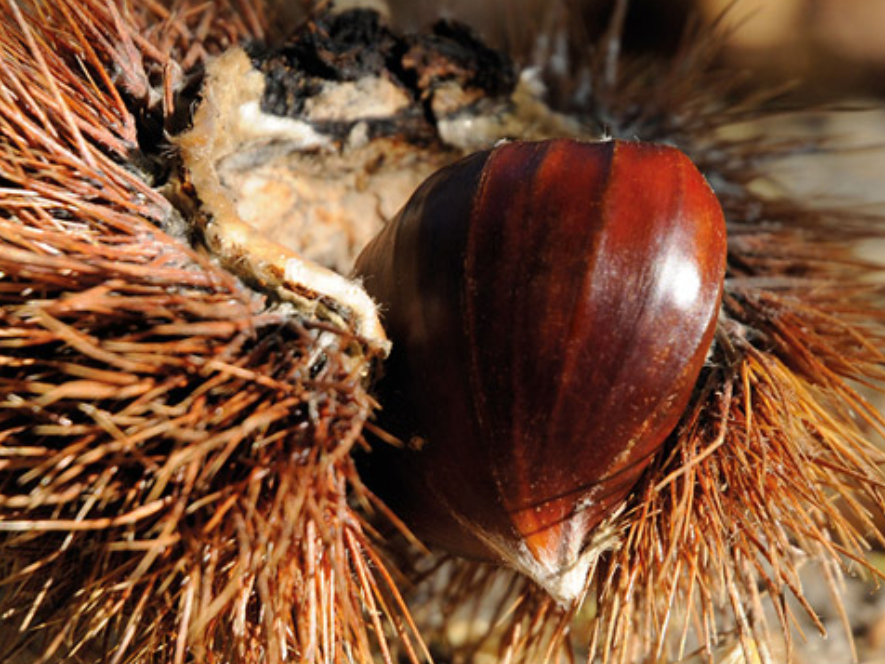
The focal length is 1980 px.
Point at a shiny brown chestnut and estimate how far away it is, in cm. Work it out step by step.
Location: (540, 345)
Edges: (467, 557), (607, 144)
Span in the image = √((607 - 467)² + (557 - 144)²) = 436 px
Actual span ≈ 2.9 cm
Distance from the camera = focal length · actual span / span in the image = 1980 · 2.9 / 436 = 13.2 cm
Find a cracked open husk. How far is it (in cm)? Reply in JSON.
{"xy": [244, 346], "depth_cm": 13.1}
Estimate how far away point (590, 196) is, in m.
0.13
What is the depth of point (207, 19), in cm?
14.7
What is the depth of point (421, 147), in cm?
15.2
